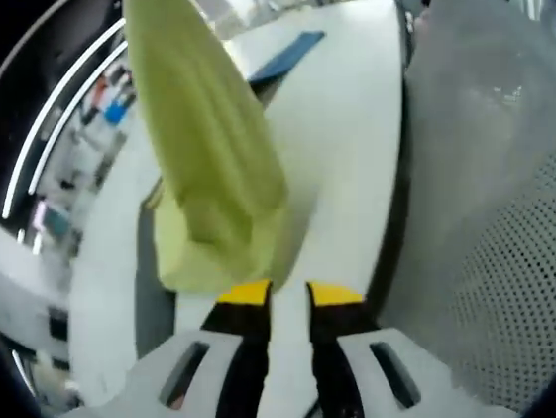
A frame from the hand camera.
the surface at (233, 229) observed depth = 18.2cm
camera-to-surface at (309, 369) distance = 14.4cm
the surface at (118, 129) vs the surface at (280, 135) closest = the surface at (280, 135)
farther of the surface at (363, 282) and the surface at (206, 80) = the surface at (363, 282)
